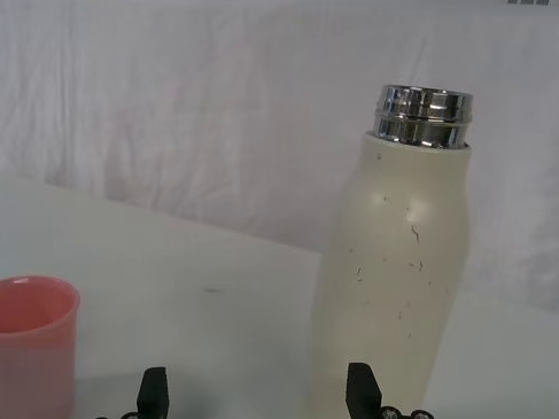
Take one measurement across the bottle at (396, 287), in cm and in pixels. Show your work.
Actual size: about 6.1 cm
Opposite edges: (321, 266), (452, 304)
Size in the image = sqrt((452 - 321)^2 + (304 - 266)^2) = 136 px
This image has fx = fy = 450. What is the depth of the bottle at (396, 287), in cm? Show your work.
Distance from the camera = focal length * actual size / size in the image = 450 * 6.1 / 136 = 20.2 cm
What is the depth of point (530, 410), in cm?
34.3
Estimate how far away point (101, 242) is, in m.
0.565
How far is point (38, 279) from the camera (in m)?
0.300
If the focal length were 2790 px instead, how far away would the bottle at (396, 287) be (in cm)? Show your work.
Distance from the camera = focal length * actual size / size in the image = 2790 * 6.1 / 136 = 125.1 cm
